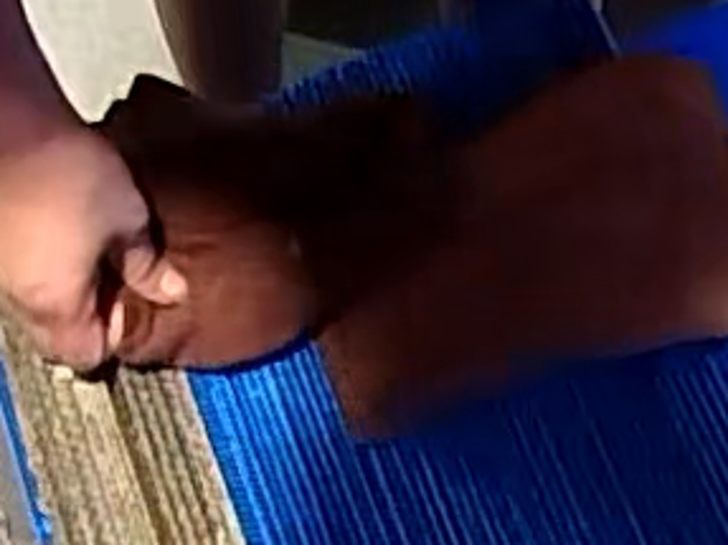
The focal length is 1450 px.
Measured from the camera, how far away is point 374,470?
0.645 meters

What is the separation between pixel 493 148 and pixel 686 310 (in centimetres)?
12.1

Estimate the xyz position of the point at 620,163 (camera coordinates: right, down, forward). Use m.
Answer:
(0.128, -0.055, 0.732)

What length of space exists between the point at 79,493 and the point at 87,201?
13.2 cm

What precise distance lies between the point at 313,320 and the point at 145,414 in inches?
3.42

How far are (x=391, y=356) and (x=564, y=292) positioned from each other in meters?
0.094

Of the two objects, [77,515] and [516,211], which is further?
[516,211]

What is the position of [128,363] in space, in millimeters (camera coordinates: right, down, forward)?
(-106, 41, 649)

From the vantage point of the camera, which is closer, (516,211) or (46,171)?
(46,171)

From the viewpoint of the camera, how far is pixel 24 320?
0.660 meters

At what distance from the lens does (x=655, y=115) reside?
0.746 metres

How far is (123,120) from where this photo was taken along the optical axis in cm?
69.3

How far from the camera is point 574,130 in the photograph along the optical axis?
0.735 m

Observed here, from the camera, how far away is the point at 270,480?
647mm

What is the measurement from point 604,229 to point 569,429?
109 millimetres

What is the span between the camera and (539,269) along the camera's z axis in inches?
27.54

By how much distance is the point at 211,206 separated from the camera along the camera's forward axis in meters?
0.663

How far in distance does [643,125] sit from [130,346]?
284 millimetres

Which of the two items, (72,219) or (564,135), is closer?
(72,219)

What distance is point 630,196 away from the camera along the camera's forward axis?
726 millimetres

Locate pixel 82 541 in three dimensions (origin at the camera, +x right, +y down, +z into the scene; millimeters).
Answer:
(-124, 118, 636)
